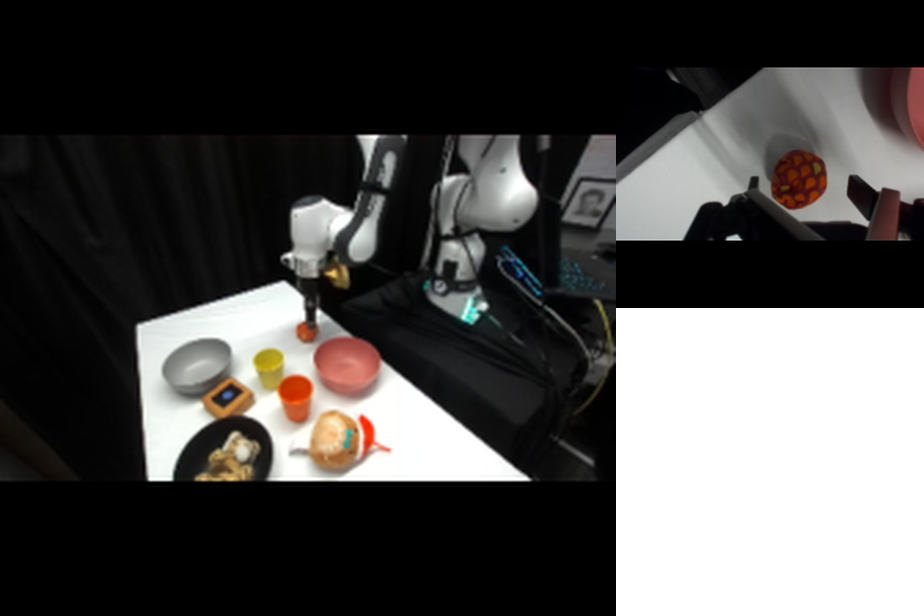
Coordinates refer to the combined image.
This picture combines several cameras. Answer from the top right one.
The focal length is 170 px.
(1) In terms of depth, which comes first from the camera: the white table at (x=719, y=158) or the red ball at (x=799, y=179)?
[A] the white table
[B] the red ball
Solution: B
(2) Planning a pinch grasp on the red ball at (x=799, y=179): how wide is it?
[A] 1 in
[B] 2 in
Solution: B
